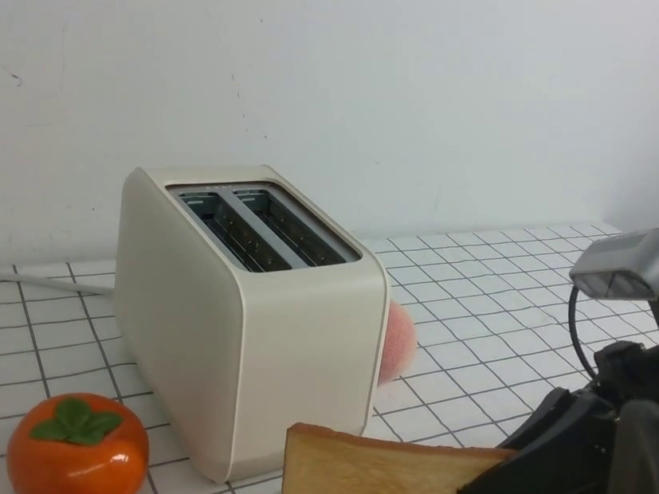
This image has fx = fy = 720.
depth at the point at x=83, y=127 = 0.719 m
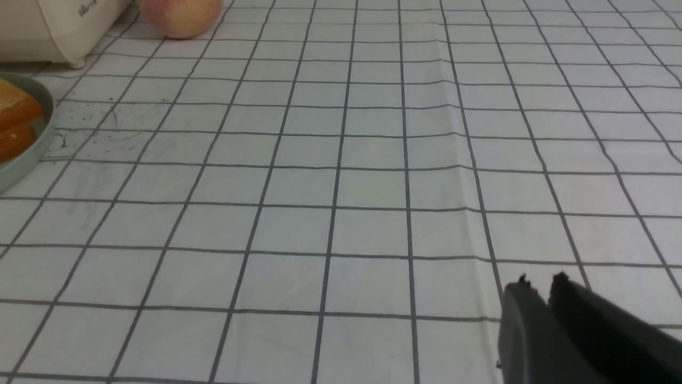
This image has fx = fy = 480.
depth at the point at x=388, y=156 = 0.339 m
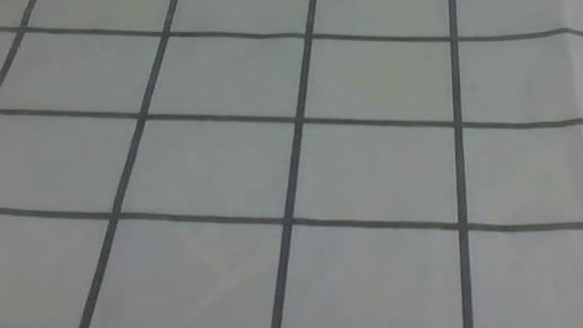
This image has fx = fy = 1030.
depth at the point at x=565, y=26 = 0.323 m
